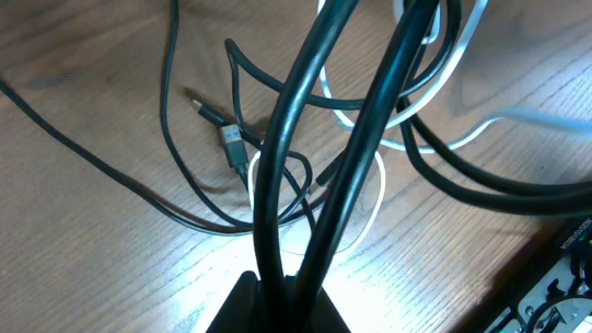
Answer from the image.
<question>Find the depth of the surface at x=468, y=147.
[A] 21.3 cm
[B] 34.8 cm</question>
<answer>B</answer>
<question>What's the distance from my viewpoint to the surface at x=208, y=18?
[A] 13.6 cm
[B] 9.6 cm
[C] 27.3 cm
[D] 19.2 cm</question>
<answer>C</answer>
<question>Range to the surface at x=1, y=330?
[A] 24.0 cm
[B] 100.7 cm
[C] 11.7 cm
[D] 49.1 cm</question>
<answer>A</answer>
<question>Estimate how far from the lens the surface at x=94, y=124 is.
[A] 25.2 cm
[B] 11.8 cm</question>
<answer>A</answer>
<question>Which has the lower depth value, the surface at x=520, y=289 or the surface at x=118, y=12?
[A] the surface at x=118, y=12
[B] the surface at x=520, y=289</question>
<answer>A</answer>
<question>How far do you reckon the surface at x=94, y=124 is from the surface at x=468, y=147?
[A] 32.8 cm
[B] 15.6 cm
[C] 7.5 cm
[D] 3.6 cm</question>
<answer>A</answer>
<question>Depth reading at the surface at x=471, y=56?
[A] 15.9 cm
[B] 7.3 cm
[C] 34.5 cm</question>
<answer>C</answer>
